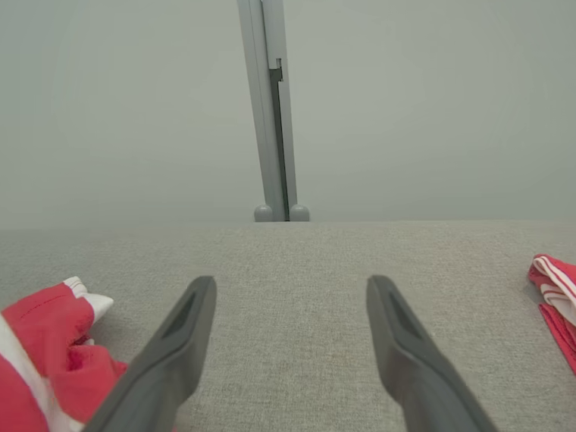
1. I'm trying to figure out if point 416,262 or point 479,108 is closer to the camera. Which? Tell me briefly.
Looking at point 416,262 and point 479,108, what sits nearer the lens is point 416,262.
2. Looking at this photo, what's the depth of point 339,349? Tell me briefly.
Point 339,349 appears at a camera distance of 0.234 meters.
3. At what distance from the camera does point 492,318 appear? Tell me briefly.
Measured from the camera, point 492,318 is 0.251 meters away.
